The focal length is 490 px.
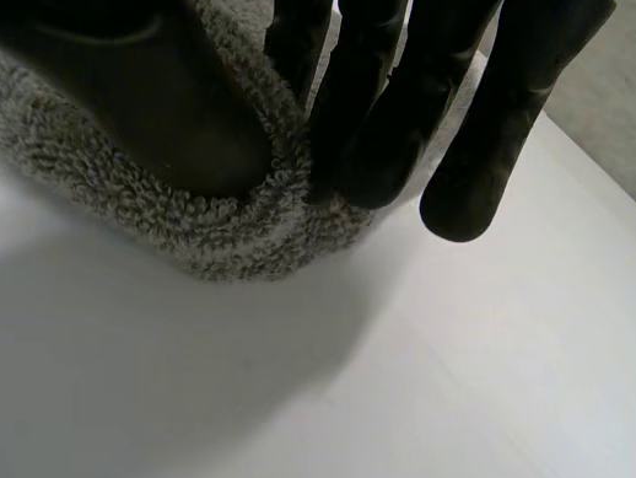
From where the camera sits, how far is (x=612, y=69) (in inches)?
22.51

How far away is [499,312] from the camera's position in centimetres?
23.0

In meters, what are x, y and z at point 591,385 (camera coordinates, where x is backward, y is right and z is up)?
(-0.229, 0.129, -0.069)

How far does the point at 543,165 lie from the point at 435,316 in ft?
1.053

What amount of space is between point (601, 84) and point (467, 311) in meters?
0.503

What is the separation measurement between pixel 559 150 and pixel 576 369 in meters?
0.376

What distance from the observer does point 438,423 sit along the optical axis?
174mm

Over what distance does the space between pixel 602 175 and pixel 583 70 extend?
0.128 metres

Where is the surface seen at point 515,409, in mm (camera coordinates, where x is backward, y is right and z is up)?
(-194, 79, -68)

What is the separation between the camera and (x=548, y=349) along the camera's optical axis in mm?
231

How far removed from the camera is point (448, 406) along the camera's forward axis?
0.181 meters

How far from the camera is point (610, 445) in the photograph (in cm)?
20.8

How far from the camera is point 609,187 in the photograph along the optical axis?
565 mm

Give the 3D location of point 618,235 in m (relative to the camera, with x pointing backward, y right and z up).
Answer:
(-0.449, 0.276, 0.003)

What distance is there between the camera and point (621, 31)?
55.6 cm

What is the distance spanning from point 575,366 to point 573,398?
2.1 cm

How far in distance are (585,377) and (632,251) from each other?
26.8cm

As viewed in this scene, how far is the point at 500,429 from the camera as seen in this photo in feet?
0.608
